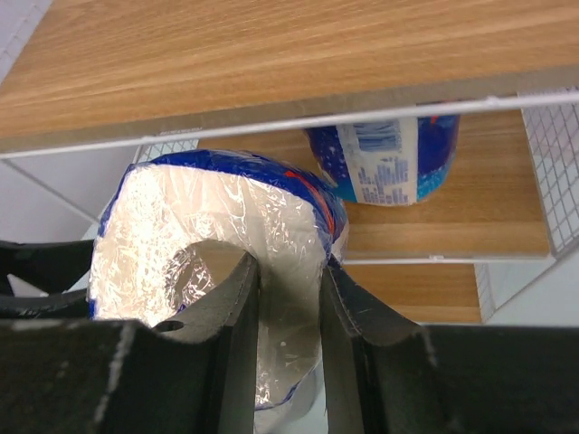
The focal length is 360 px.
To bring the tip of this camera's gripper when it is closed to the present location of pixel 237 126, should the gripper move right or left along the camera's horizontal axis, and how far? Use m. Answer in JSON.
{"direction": "left", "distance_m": 0.020}

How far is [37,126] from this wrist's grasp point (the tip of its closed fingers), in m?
0.13

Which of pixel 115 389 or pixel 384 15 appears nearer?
pixel 115 389

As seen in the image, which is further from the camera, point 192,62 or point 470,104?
point 192,62

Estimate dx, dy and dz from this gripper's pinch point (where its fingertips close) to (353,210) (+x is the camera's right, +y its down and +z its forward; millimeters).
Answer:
(48, -24, 130)

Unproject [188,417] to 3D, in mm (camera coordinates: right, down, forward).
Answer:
(-16, 31, 55)

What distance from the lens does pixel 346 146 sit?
210 mm

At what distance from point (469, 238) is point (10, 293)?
0.37 metres

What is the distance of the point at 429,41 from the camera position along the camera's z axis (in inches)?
4.58

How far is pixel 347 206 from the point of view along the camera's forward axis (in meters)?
0.28

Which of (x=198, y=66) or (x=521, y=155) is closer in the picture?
(x=198, y=66)

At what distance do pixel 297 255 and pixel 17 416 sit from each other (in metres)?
0.11

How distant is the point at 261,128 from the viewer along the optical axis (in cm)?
13.3

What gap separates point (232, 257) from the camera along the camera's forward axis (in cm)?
14.4

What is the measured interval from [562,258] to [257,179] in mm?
209

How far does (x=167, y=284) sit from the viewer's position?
0.470ft

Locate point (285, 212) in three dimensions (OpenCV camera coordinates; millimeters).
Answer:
(-3, -3, 134)

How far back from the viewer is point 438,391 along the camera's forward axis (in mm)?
32

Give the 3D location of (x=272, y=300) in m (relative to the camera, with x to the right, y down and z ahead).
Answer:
(-0.008, 0.031, 0.136)

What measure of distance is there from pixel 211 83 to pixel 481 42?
0.311 feet

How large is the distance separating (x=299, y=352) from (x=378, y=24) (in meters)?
0.13

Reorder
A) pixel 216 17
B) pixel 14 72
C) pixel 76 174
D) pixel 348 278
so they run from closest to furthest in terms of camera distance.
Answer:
pixel 348 278 < pixel 216 17 < pixel 14 72 < pixel 76 174

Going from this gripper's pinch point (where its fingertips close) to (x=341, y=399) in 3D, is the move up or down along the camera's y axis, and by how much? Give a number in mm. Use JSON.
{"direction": "down", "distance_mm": 20}

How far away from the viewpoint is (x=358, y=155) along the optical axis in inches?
8.44

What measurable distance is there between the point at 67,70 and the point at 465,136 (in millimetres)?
269

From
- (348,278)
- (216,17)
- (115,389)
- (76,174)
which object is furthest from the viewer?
(76,174)

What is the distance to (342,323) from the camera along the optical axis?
0.08m
